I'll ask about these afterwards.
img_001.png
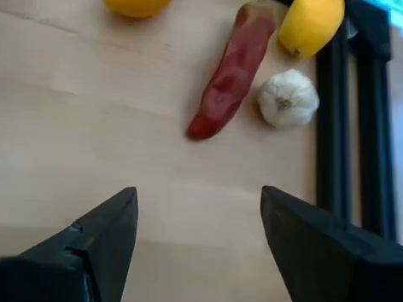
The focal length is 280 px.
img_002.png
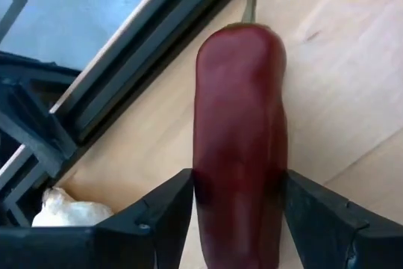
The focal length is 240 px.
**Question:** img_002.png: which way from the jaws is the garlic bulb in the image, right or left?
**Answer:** left

